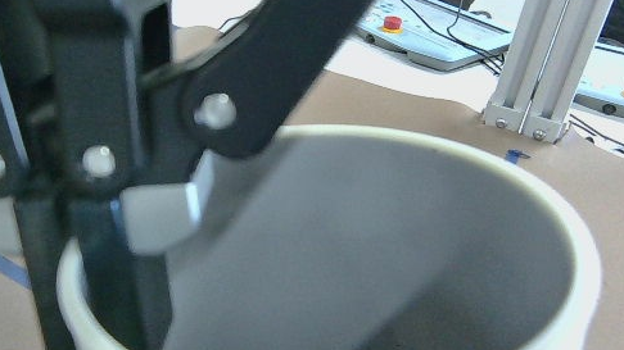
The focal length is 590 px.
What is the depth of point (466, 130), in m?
0.545
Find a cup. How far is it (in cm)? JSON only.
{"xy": [376, 281], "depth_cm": 14.4}
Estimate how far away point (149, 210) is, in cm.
9.7
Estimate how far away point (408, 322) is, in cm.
14.2
